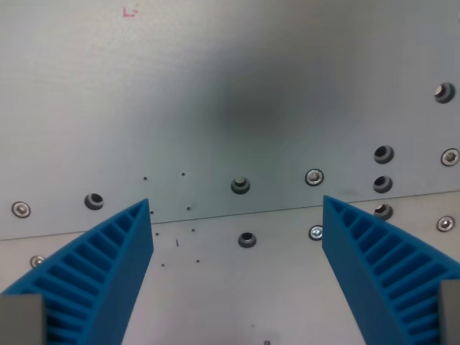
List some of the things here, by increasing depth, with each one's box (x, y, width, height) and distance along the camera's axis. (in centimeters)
- silver metal screw: [305, 169, 19, 17], 41.4 cm
- silver metal screw: [12, 201, 19, 17], 42.1 cm
- silver metal screw: [309, 226, 14, 15], 43.7 cm
- silver metal screw: [437, 216, 18, 16], 43.9 cm
- silver metal screw: [30, 256, 15, 12], 44.5 cm

